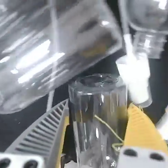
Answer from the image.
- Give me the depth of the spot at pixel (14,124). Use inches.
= 6.1
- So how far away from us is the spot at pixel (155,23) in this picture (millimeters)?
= 94
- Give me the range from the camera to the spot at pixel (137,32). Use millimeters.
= 104
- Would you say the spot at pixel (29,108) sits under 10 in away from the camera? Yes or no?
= Yes
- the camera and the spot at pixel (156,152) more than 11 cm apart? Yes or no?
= No
